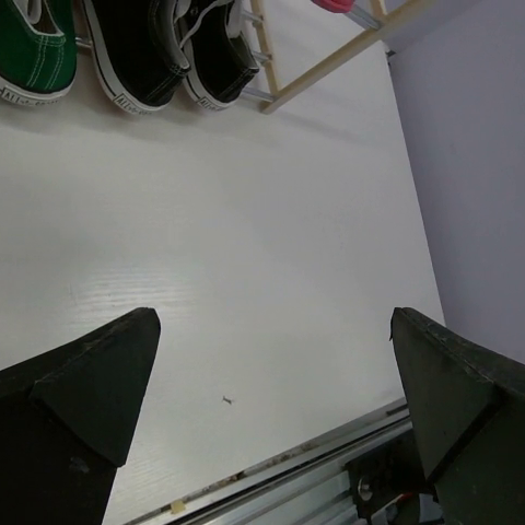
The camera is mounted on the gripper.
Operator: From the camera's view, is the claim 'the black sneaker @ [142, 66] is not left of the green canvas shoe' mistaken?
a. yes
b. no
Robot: b
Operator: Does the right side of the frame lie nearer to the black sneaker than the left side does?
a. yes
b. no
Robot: b
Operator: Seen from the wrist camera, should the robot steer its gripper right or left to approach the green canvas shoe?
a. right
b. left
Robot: b
